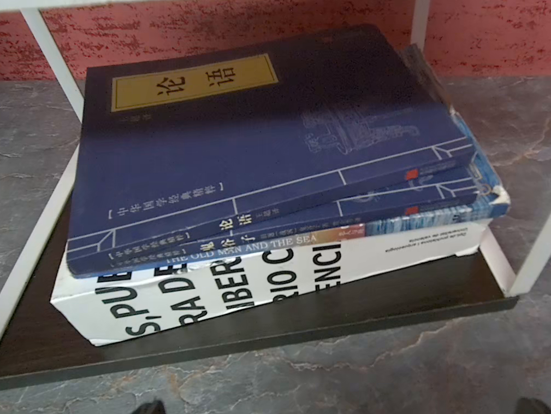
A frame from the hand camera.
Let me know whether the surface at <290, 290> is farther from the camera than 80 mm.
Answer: Yes
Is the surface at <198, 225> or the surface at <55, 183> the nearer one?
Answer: surface at <198, 225>
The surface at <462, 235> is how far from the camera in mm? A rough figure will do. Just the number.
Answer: 188
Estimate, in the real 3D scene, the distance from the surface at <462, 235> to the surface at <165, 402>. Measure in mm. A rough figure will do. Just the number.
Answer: 174
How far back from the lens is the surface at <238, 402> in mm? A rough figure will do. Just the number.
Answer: 187
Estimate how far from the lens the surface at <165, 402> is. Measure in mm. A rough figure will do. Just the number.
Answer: 193
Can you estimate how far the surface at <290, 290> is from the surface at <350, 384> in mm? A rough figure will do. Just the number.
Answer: 56
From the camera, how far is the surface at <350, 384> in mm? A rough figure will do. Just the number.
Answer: 182
